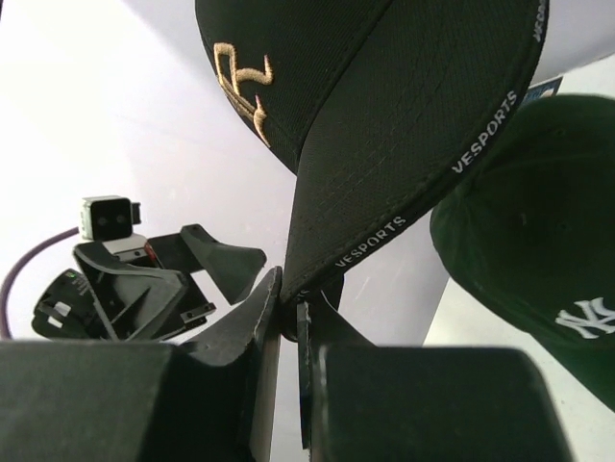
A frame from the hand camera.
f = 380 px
how far away is point 252,38 from the camera in this shot
Use centimeters. Number only.
14.4

Along the viewing direction, how far away is point 556,19 in centimeters? Number only.
50.9

Is point 95,283 nearer the camera than point 515,296, or is it the reverse?
point 515,296

